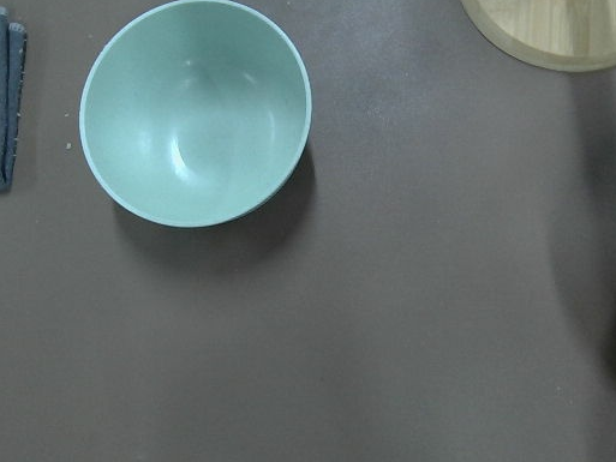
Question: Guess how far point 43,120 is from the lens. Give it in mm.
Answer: 384mm.

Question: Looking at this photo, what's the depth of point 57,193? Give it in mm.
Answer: 376mm.

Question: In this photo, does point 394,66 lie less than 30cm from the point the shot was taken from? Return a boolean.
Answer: False

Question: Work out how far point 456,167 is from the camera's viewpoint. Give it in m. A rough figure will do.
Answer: 0.35m.

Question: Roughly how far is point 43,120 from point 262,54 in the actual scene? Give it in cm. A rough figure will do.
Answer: 16cm.

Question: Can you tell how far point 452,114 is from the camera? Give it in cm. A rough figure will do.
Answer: 36cm.

